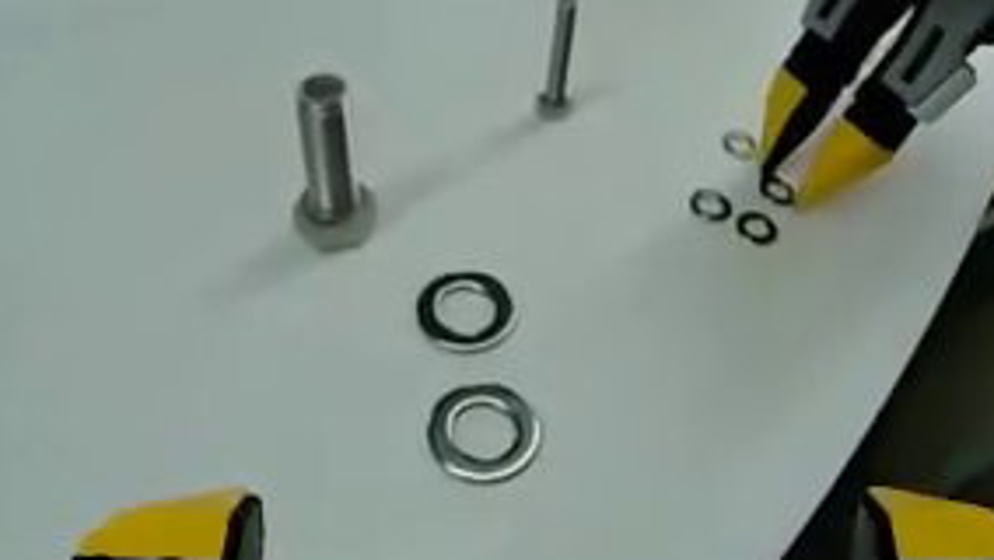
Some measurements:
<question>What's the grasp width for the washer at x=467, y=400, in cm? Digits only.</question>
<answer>3.7</answer>
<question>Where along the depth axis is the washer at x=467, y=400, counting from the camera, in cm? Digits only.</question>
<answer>24.2</answer>
